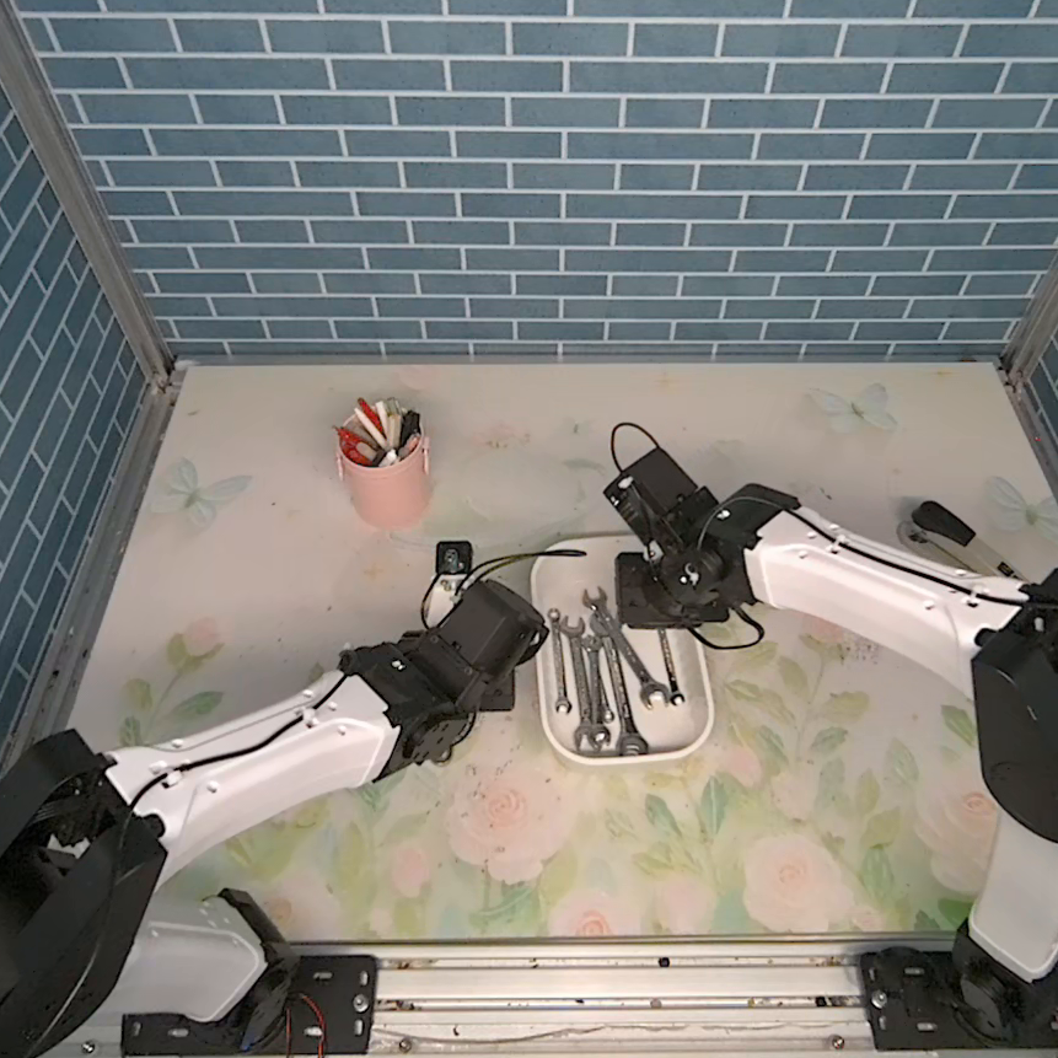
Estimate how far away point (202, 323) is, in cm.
122.2
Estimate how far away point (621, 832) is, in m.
0.845
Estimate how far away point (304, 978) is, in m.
0.759
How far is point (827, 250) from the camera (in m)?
1.130
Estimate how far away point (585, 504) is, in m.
1.086
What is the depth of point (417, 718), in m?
0.598
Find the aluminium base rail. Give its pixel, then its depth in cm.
(632, 995), 76.6 cm
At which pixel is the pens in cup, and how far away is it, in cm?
(382, 431), 103.2 cm
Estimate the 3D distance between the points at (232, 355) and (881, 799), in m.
0.986
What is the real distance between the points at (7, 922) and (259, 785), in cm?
12.6
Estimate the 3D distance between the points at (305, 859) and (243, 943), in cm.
20.8
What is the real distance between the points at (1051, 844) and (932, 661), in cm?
11.4
